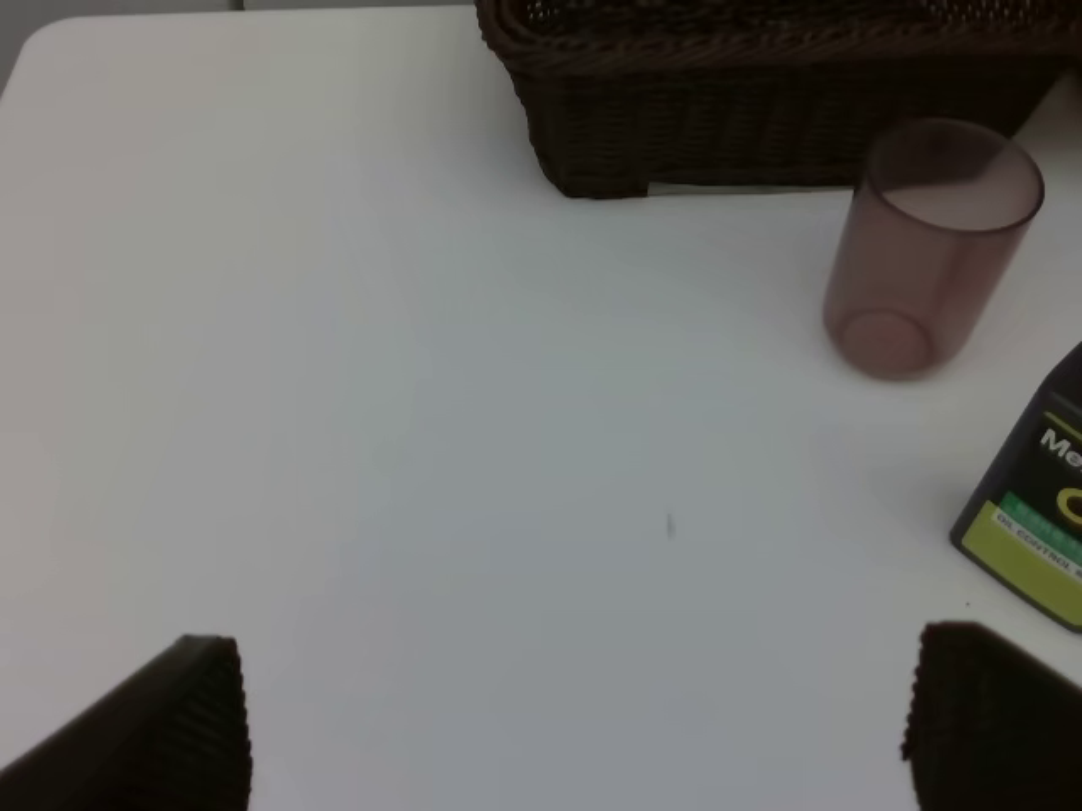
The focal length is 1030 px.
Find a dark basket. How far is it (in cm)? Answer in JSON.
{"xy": [761, 102], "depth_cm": 50.4}
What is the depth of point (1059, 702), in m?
0.093
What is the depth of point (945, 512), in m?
0.432
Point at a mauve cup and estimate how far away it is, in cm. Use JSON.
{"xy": [930, 245], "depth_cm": 41.0}
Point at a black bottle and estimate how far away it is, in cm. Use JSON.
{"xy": [1035, 526], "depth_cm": 37.6}
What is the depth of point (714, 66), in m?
0.471
